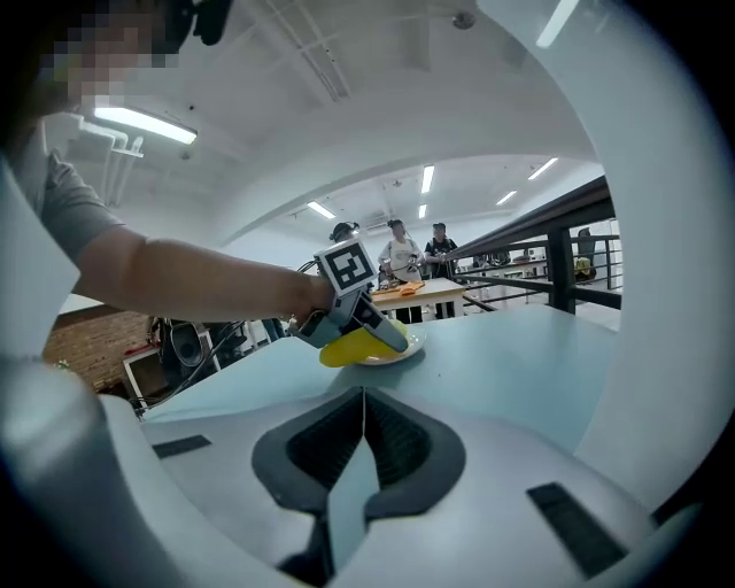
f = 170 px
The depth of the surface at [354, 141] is 158.4 cm.
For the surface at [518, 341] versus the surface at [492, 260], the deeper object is the surface at [492, 260].
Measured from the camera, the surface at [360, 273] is 23.4 cm away.
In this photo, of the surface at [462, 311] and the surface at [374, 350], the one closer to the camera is the surface at [374, 350].
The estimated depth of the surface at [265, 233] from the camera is 346.4 cm.
